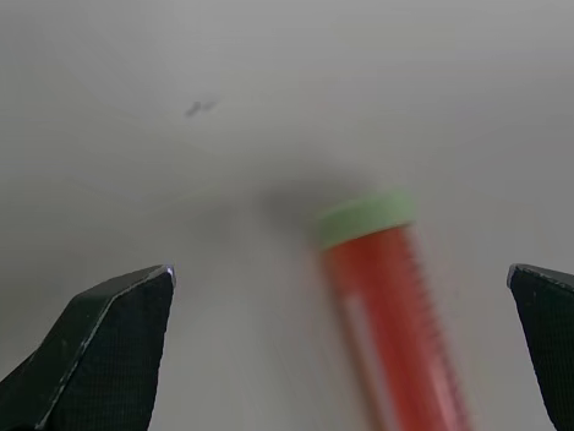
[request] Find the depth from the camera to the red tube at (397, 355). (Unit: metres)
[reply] 0.151 m.
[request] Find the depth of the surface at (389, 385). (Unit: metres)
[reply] 0.151 m.
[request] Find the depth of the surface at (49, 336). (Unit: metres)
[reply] 0.067 m.
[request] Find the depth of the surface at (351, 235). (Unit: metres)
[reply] 0.157 m.
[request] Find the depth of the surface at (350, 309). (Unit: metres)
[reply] 0.160 m.
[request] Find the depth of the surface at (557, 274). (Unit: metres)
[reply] 0.087 m.
